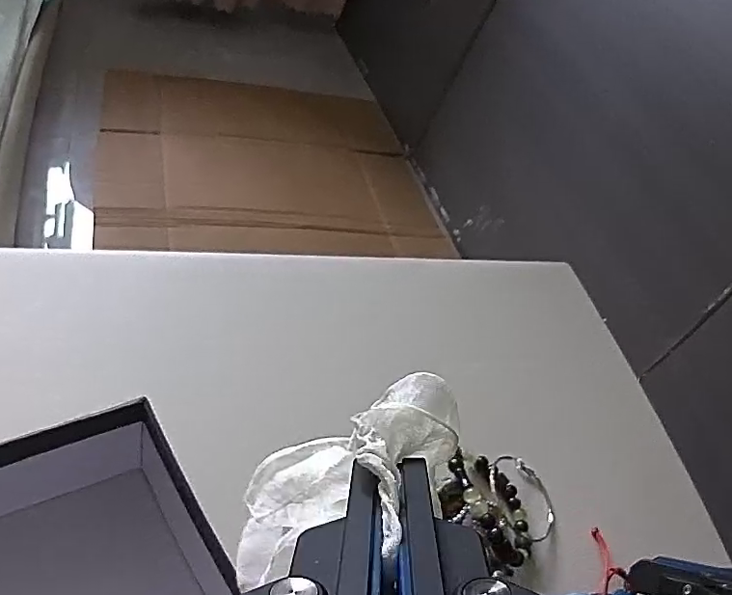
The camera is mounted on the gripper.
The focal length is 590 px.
point (0, 462) vs point (153, 384), which is further away
=> Point (153, 384).
Tell me the distance from the viewpoint to point (596, 326). Report lengths in centimetres.
=> About 41.9 cm.
Is it more than 180 cm from the camera to point (343, 208)? True or false?
=> False.
Checking: how far is point (107, 298) from my camera right now (centimetres)?
=> About 28.8 cm.
Which of point (554, 182) and point (122, 354) is the camera farther from?
=> Point (554, 182).
Q: distance between point (343, 208) and point (153, 384) (centimetres)?
=> About 90.2 cm.
